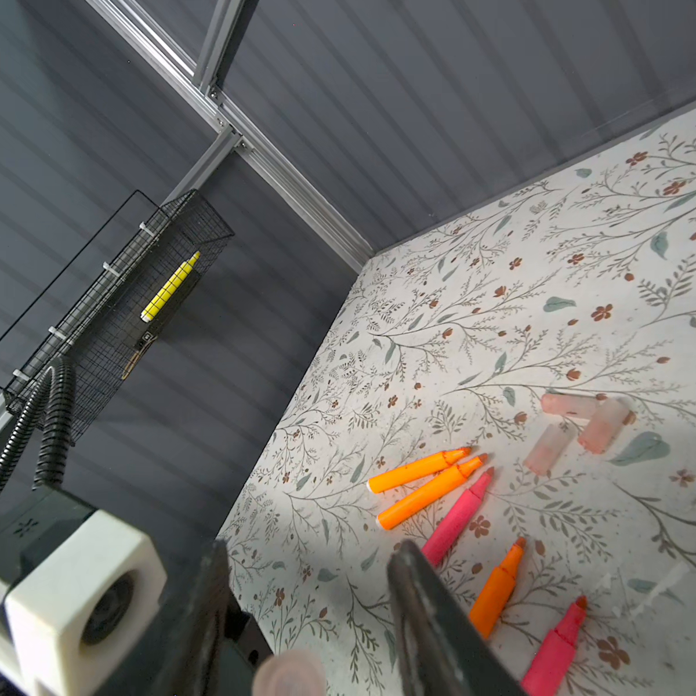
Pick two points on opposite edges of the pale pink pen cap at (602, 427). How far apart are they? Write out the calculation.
Physical size ≈ 3.9 cm
Edges: (588, 450), (620, 401)
Apparent size = √((620 - 588)² + (450 - 401)²) = 59 px
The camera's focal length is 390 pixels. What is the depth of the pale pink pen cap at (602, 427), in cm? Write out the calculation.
Distance from the camera = focal length × physical size / apparent size = 390 × 3.9 / 59 = 25.8 cm
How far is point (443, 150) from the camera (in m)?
0.615
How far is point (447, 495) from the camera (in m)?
0.349
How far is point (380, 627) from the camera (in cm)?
32.5
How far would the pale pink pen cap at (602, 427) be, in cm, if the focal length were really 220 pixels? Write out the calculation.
Distance from the camera = focal length × physical size / apparent size = 220 × 3.9 / 59 = 14.5 cm
